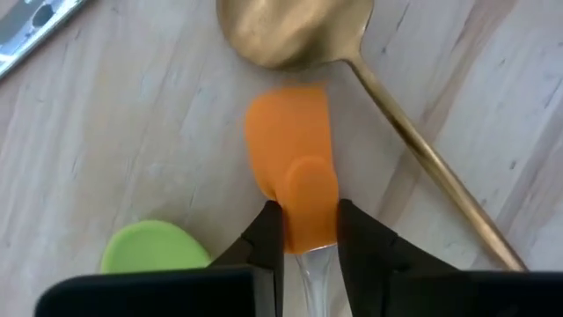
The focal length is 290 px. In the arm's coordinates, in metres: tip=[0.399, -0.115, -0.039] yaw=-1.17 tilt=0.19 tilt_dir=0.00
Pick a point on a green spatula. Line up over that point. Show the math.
Green spatula: pixel (151, 249)
Going straight down, the gripper lands at: (310, 211)
Error right in the image ≈ -0.060 m
Error up in the image ≈ -0.015 m
Image right, in the arm's axes = (cos(yaw), sin(yaw)) = (cos(-1.17), sin(-1.17)) = (0.390, -0.921)
Image up, in the arm's axes = (-sin(yaw), cos(yaw)) = (0.921, 0.390)
Move = error right · image right + error up · image up = -0.060 · (0.390, -0.921) + (-0.015) · (0.921, 0.390) = (-0.037, 0.049) m
New position = tip + move = (0.399, -0.115) + (-0.037, 0.049) = (0.362, -0.066) m
Length of the move = √((-0.037)² + 0.049²) = 0.061 m
Already lined up (within 0.02 m)? 0.061 ≥ 0.02, so no
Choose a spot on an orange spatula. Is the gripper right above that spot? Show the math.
Orange spatula: pixel (295, 180)
Going straight down, the gripper lands at: (310, 211)
Error right in the image ≈ -0.006 m
Error up in the image ≈ 0.013 m
Image right, in the arm's axes = (cos(yaw), sin(yaw)) = (cos(-1.17), sin(-1.17)) = (0.390, -0.921)
Image up, in the arm's axes = (-sin(yaw), cos(yaw)) = (0.921, 0.390)
Move = error right · image right + error up · image up = -0.006 · (0.390, -0.921) + 0.013 · (0.921, 0.390) = (0.010, 0.011) m
New position = tip + move = (0.399, -0.115) + (0.010, 0.011) = (0.409, -0.104) m
Length of the move = √(0.010² + 0.011²) = 0.015 m
Lined up (within 0.02 m)? 0.015 < 0.02, so yes
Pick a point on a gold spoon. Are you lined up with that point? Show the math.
Gold spoon: pixel (295, 31)
Going straight down, the gripper lands at: (310, 211)
Error right in the image ≈ -0.007 m
Error up in the image ≈ 0.064 m
Image right, in the arm's axes = (cos(yaw), sin(yaw)) = (cos(-1.17), sin(-1.17)) = (0.390, -0.921)
Image up, in the arm's axes = (-sin(yaw), cos(yaw)) = (0.921, 0.390)
Move = error right · image right + error up · image up = -0.007 · (0.390, -0.921) + 0.064 · (0.921, 0.390) = (0.056, 0.031) m
New position = tip + move = (0.399, -0.115) + (0.056, 0.031) = (0.455, -0.084) m
Length of the move = √(0.056² + 0.031²) = 0.064 m
Lined up (within 0.02 m)? 0.064 ≥ 0.02, so no
